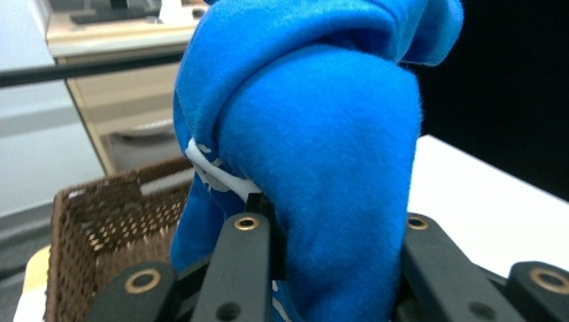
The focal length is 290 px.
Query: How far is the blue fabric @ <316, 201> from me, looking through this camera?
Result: 69 millimetres
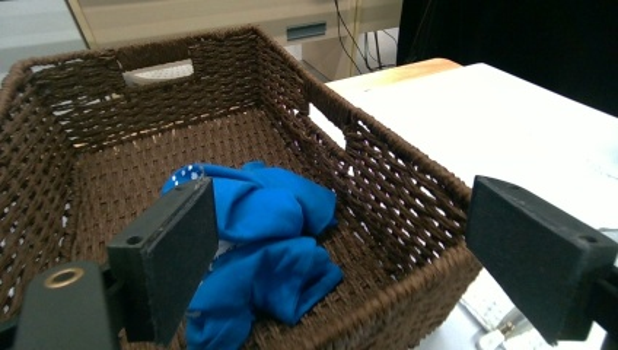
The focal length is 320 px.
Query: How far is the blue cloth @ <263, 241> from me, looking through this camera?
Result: 215 millimetres
